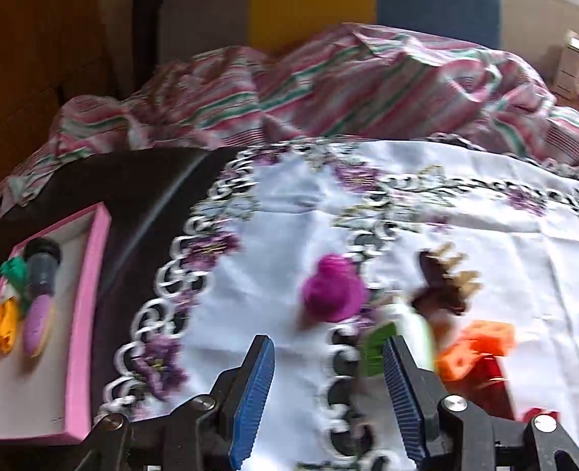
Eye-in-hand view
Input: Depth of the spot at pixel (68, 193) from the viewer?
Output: 0.497m.
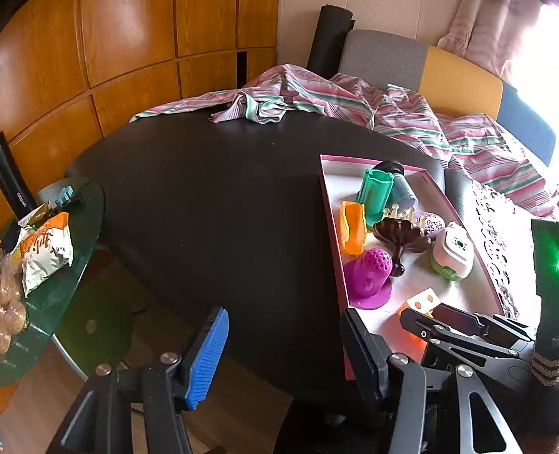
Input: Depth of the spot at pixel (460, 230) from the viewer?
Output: 0.225m.
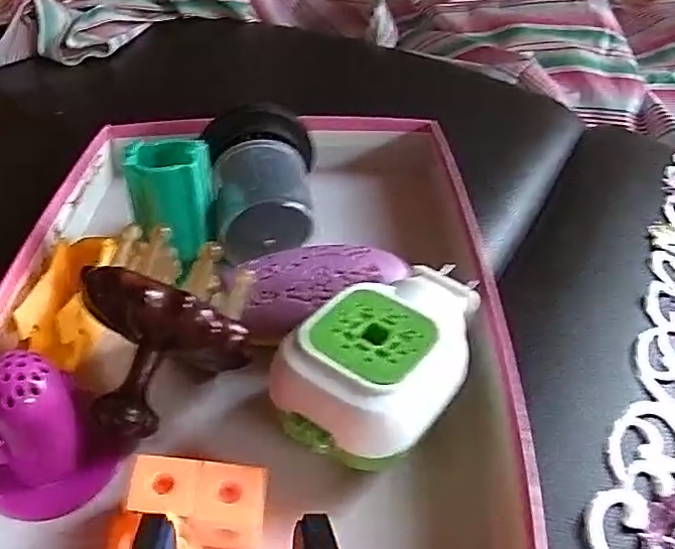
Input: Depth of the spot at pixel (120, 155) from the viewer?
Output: 0.340m.
